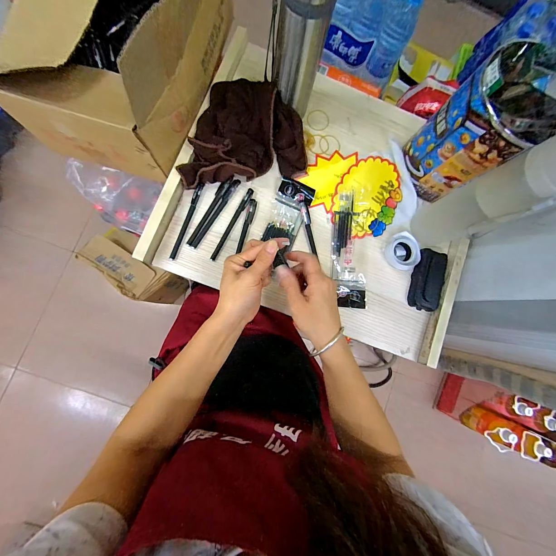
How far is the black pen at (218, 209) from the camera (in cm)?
44.8
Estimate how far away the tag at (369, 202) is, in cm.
47.7
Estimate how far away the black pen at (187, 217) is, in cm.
44.3
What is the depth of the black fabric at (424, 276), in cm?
46.7
